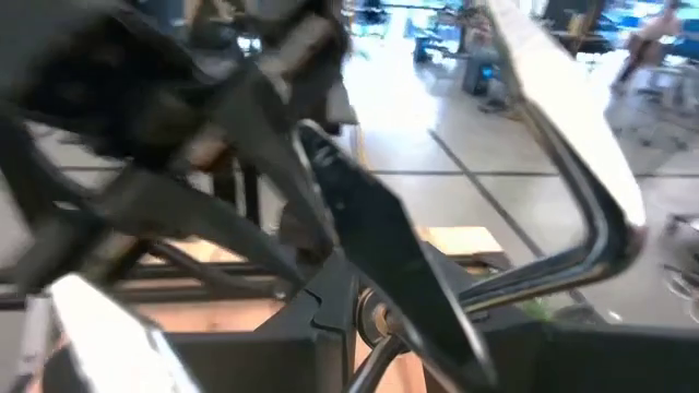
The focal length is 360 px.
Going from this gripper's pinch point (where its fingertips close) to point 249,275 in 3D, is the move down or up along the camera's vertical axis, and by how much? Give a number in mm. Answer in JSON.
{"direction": "down", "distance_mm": 112}

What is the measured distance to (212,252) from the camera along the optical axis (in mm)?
640

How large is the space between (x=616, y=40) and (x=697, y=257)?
282.8 centimetres

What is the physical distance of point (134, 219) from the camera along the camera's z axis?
142mm

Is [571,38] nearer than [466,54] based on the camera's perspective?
Yes

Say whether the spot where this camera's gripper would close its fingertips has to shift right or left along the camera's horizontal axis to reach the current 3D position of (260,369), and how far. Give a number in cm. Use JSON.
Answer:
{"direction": "left", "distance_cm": 1.9}

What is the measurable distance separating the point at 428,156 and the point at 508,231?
1.097m

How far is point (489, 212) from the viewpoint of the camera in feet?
8.007

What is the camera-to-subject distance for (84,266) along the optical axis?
0.156 m

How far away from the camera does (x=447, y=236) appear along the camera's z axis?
0.750 m

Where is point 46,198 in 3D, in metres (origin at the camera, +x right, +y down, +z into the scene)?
(-0.390, -0.001, 0.454)

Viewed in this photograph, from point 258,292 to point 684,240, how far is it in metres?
2.958

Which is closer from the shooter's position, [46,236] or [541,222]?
[46,236]

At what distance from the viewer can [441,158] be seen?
310.1cm

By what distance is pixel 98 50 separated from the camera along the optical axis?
0.118 meters

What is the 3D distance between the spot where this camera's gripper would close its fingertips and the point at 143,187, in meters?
0.100

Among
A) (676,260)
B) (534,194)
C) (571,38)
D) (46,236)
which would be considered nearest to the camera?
(46,236)

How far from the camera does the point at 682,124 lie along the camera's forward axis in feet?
12.962

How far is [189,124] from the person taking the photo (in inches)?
6.06

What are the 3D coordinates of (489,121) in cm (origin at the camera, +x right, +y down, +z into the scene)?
(163.7, -88.6, 405.9)

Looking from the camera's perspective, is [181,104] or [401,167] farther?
[401,167]

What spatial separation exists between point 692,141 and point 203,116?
5283mm

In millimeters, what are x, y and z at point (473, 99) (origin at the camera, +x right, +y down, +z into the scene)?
(1691, -1328, 4741)

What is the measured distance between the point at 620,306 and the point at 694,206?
5.304 feet

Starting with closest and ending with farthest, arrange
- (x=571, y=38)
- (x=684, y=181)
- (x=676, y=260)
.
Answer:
1. (x=676, y=260)
2. (x=684, y=181)
3. (x=571, y=38)

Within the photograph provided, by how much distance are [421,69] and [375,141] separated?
8.240 feet

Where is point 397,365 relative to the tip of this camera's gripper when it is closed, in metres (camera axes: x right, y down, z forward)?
(0.060, 0.217, 0.391)
